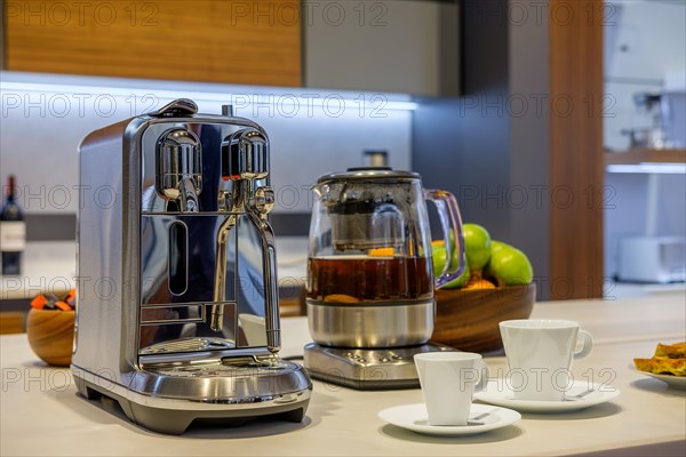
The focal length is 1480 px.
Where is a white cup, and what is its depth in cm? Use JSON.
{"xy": [542, 355], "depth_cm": 152.1}
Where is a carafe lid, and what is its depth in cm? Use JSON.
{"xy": [368, 175], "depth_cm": 170.8}
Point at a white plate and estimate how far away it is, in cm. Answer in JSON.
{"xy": [542, 406], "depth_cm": 148.3}
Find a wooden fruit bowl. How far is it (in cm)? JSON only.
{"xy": [479, 315], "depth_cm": 183.9}
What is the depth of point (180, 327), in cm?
153.6
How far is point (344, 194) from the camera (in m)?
1.729
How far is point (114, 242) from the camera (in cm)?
153.4
